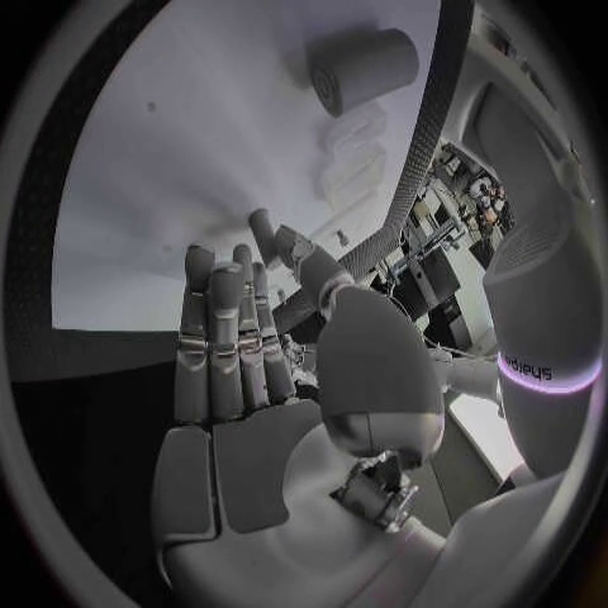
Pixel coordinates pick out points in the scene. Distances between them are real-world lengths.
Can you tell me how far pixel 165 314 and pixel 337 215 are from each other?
242mm

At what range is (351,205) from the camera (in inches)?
7.91

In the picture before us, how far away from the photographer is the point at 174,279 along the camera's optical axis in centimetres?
13.2

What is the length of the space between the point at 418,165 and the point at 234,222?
0.290m

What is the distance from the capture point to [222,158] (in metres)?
0.079

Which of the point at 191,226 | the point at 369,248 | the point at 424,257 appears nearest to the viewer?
the point at 191,226

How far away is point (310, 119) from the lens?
0.091m

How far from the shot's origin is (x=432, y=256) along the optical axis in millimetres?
1109

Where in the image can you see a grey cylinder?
[367, 70]

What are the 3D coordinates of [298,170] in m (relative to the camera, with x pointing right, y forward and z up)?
(-0.001, 0.122, 0.087)

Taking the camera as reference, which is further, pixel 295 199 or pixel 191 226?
pixel 295 199

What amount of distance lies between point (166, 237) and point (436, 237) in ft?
4.918

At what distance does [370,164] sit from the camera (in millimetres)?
135

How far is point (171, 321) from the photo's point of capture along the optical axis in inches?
7.47

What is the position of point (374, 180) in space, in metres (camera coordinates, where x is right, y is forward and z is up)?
(0.082, 0.158, 0.108)

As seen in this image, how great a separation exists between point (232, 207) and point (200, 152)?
0.044 m

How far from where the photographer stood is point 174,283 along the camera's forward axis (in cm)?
13.7
